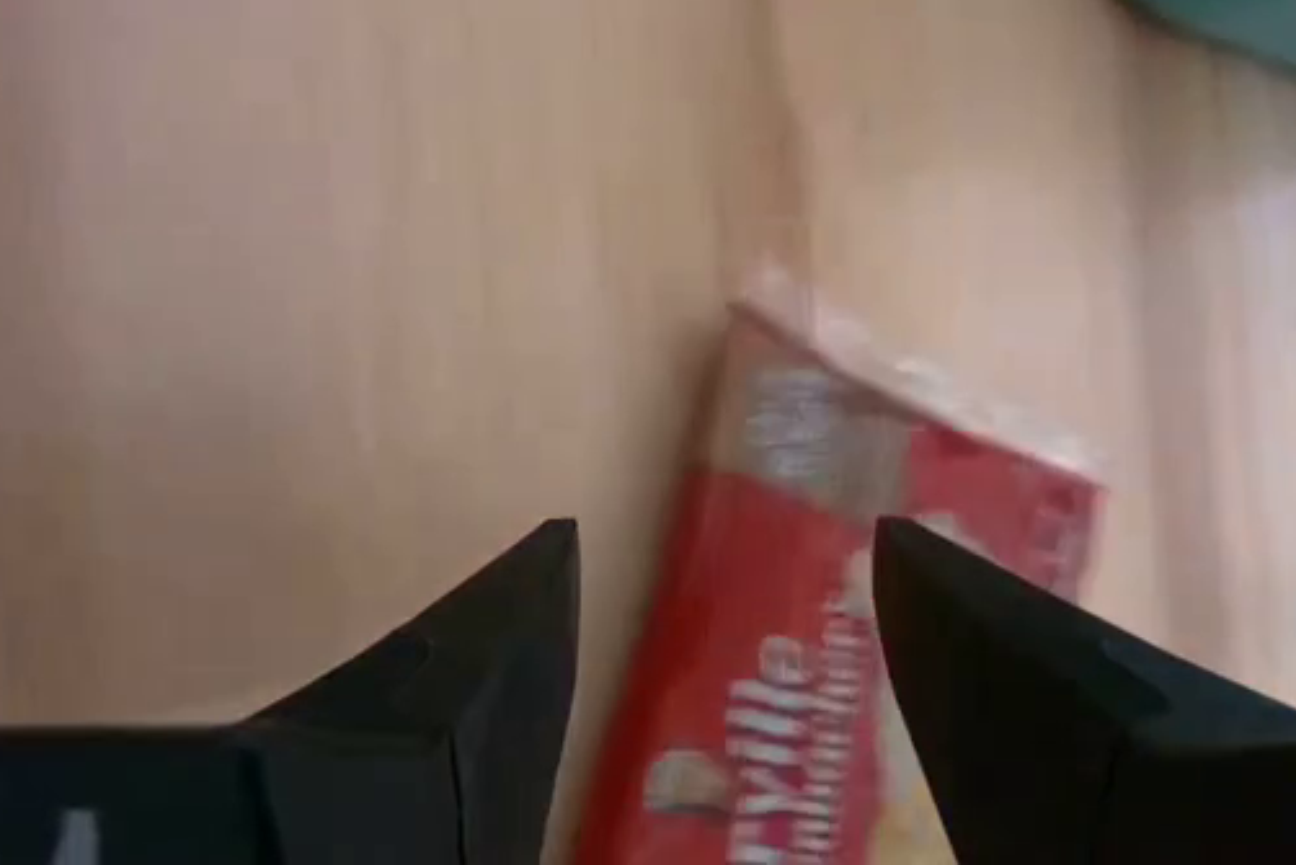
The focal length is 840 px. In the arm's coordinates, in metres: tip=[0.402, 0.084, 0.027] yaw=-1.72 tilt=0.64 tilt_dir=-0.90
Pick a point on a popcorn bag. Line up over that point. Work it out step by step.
Popcorn bag: at (757, 773)
Where the gripper would land: (622, 531)
Offset right in the image: about 0.024 m
Offset up in the image: about -0.042 m
Image right, in the arm's axes = (cos(yaw), sin(yaw)) = (cos(-1.72), sin(-1.72)) = (-0.149, -0.989)
Image up, in the arm's axes = (-sin(yaw), cos(yaw)) = (0.989, -0.149)
Move = offset right * image right + offset up * image up = 0.024 * (-0.149, -0.989) + (-0.042) * (0.989, -0.149) = (-0.045, -0.017) m
Target = tip + move = (0.402, 0.084) + (-0.045, -0.017) = (0.357, 0.067) m
Distance to move = sqrt((-0.045)^2 + (-0.017)^2) = 0.048 m
Lined up already (within 0.02 m)? 0.048 >= 0.02, so no
